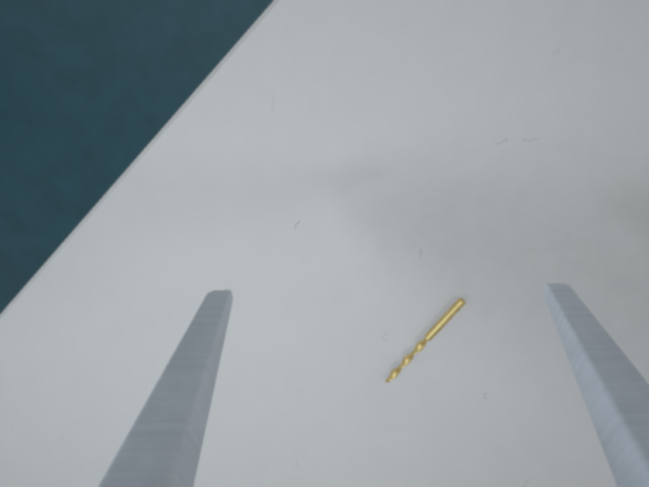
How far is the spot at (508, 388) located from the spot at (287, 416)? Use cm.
That's roughly 12 cm.
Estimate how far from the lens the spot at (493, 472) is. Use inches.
Looks like 10 in.
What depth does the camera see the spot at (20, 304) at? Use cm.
The spot at (20, 304) sits about 24 cm away.
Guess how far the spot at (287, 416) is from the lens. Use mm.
Maybe 250 mm.
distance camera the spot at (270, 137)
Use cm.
20 cm from the camera.
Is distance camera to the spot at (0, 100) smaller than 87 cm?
no
